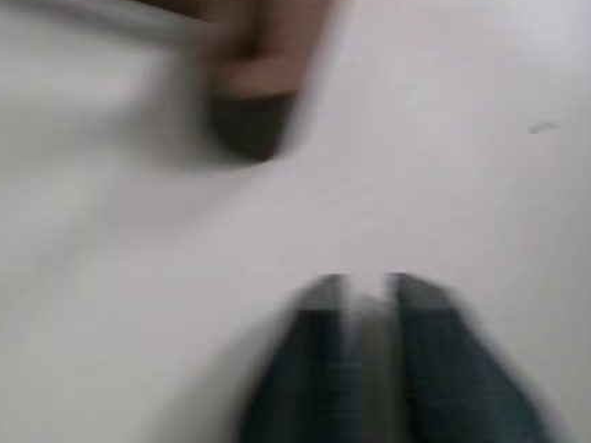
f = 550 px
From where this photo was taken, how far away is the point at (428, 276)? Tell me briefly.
4.0 inches or so.
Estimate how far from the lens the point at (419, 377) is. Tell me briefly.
Looks like 2.8 inches.
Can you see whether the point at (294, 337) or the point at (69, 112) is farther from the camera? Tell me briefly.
The more distant is the point at (69, 112).
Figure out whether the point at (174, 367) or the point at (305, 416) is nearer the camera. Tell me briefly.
The point at (305, 416) is nearer.
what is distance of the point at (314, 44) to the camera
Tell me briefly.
Close to 4.2 inches.
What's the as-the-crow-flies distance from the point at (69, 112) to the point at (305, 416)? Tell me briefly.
Best guess: 3.2 inches.
